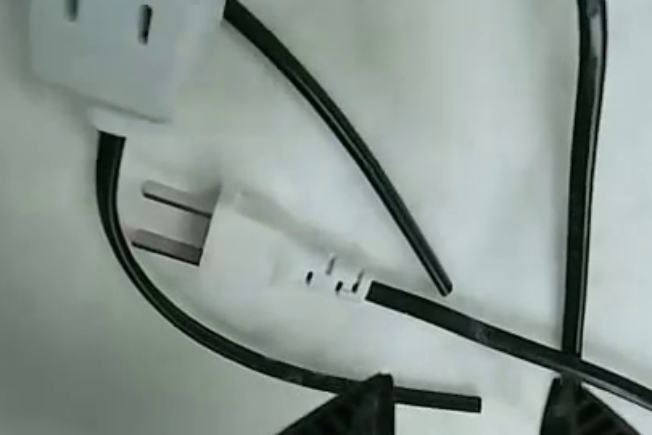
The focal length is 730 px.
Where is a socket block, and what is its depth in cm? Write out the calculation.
Pixel: (127, 16)
Edges: (28, 24), (216, 24)
Size in pixels = 216 − 28 = 188 px
Actual size ≈ 3.2 cm
Depth = focal length × actual size ÷ size in pixels = 730 × 3.2 ÷ 188 = 12.4 cm
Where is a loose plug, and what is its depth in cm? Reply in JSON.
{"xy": [224, 242], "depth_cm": 16.0}
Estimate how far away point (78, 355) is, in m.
0.189
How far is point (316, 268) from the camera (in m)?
0.171
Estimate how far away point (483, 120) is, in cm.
15.6
